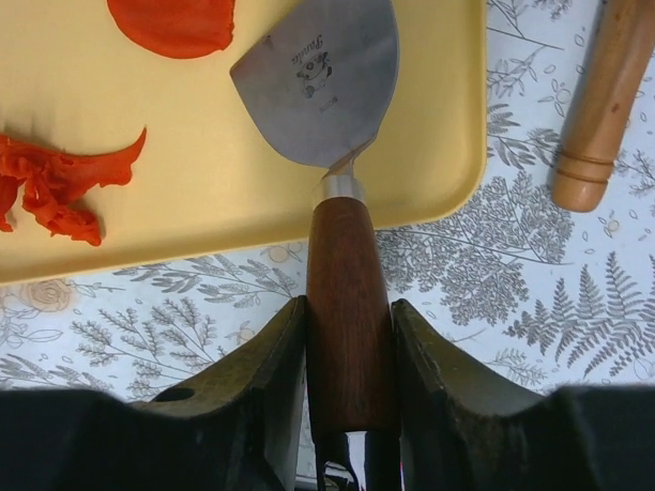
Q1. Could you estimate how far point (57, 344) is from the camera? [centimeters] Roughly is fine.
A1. Close to 30 cm.

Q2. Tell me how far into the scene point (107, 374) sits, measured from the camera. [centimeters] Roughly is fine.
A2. 31 cm from the camera.

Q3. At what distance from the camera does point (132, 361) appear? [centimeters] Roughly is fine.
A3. Its depth is about 30 cm.

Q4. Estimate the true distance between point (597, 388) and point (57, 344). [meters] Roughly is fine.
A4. About 0.33 m, straight-line.

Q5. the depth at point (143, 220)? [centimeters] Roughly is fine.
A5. Around 27 cm.

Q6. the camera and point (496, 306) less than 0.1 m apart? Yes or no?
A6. no

